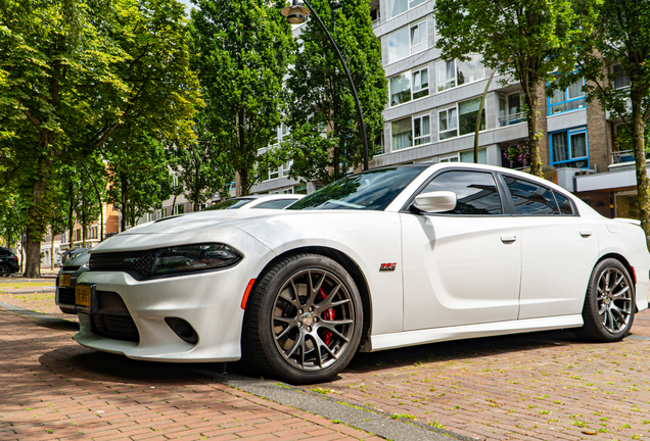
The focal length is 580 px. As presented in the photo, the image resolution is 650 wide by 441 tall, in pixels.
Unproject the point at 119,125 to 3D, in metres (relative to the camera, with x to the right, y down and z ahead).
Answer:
(-8.37, -3.88, 23.67)

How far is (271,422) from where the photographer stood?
2.86m

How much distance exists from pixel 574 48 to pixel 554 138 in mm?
16049

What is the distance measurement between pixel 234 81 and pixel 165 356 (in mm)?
19386

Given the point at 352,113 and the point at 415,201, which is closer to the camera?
the point at 415,201

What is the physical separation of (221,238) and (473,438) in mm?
1871

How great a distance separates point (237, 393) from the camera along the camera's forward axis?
11.2 ft

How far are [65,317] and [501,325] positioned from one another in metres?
5.92

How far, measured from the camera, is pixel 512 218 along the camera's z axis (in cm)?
503

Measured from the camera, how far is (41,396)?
339 cm

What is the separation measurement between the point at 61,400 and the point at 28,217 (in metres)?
24.9

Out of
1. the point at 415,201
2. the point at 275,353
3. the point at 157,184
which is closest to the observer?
the point at 275,353

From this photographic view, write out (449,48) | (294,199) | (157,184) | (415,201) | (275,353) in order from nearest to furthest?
(275,353) → (415,201) → (294,199) → (449,48) → (157,184)

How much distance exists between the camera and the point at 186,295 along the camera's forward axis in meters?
3.52

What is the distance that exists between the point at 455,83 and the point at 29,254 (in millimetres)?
23869

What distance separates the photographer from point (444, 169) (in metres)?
4.85

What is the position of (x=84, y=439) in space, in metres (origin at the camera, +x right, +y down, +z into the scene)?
(-1.08, 0.98, 2.61)

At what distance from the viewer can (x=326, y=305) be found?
152 inches

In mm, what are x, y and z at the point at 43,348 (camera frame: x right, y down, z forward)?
(-2548, 1161, 5270)

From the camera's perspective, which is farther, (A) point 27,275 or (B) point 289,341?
(A) point 27,275

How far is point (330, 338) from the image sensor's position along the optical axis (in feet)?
12.9

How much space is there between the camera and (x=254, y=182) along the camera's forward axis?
25719 mm

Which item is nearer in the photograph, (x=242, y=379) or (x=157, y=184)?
(x=242, y=379)
